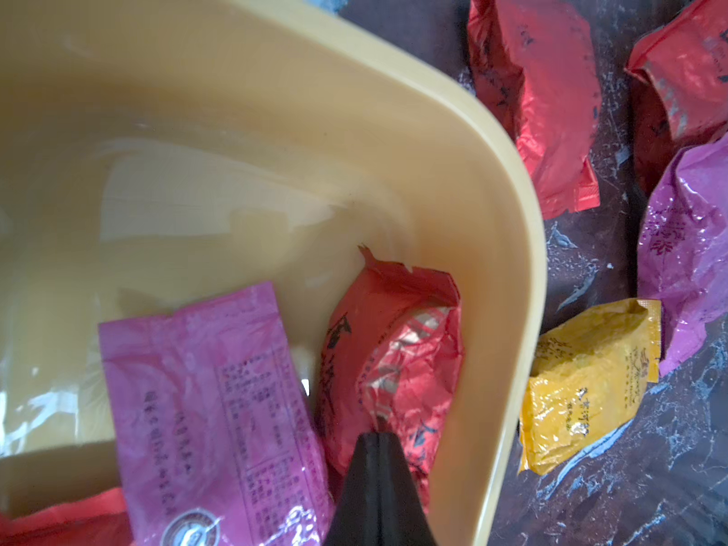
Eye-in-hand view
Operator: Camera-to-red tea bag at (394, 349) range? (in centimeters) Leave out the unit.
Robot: 9.3
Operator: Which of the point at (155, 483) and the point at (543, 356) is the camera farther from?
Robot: point at (543, 356)
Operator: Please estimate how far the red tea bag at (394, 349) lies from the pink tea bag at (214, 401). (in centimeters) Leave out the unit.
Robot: 6.0
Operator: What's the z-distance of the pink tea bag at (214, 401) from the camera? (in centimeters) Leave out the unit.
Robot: 10.1
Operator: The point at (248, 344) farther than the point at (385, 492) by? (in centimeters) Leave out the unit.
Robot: 4.1
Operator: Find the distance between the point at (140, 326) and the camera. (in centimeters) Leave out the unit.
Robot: 10.1
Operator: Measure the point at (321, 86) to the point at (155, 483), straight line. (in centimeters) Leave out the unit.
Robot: 11.1
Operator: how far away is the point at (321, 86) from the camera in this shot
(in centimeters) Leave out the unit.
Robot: 7.0
